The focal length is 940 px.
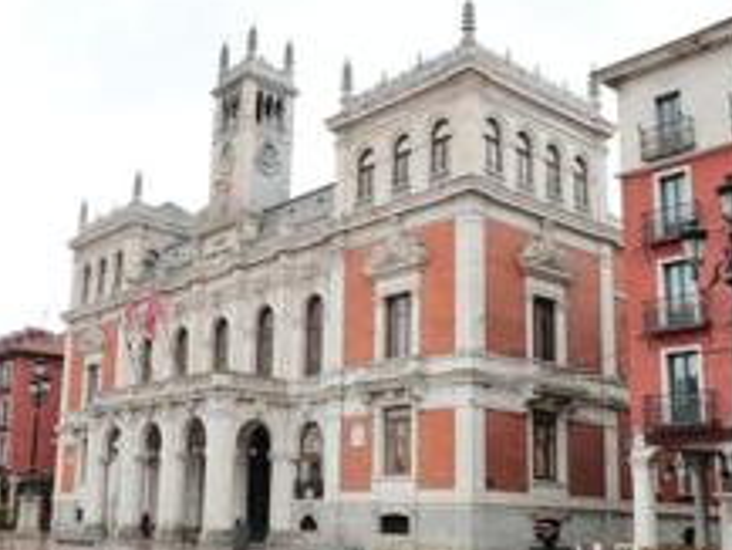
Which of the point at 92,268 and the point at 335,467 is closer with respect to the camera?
the point at 335,467

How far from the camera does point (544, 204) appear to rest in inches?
1212

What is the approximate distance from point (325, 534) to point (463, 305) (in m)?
8.25

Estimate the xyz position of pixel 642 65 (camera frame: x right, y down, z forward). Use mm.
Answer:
(7424, -5576, 27103)

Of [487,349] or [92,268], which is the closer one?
[487,349]

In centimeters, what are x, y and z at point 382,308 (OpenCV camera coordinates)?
(45, 117, 3026)

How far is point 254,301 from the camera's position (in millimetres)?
34784

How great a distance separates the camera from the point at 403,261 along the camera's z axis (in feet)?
96.9

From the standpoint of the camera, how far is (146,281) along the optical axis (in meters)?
40.8

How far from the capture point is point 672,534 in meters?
30.4

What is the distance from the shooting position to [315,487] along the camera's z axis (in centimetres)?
3037

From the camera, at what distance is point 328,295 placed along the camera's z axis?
105 ft

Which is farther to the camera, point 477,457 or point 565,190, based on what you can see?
point 565,190

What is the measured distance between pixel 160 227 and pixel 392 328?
1681cm

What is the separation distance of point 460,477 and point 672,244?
8.33m

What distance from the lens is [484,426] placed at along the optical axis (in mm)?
26772

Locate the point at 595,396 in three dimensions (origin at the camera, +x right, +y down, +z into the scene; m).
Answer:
(7.23, 3.99, 30.63)

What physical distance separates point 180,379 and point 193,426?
242cm

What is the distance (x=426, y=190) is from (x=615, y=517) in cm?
1191

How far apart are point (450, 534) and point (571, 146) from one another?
46.0 ft

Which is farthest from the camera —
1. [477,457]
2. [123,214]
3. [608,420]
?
[123,214]

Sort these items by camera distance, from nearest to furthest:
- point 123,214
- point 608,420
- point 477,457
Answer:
point 477,457, point 608,420, point 123,214

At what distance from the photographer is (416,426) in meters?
27.6
